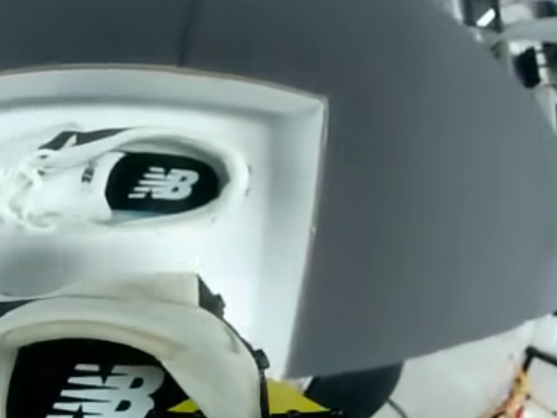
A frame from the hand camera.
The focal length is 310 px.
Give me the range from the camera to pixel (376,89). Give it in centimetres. Estimated at 40.1 centimetres.
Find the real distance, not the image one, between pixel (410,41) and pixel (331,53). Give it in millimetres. About 173 millimetres apart.
